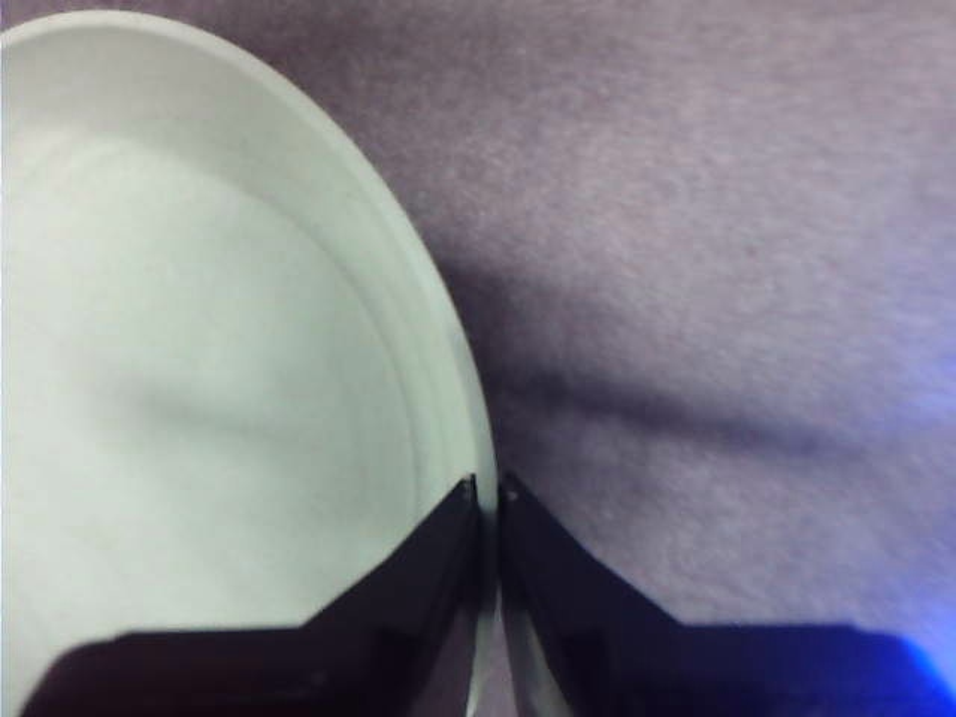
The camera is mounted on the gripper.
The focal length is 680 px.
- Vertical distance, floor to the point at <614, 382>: 0.0 cm
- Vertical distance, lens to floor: 16.3 cm
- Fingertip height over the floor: 3.6 cm
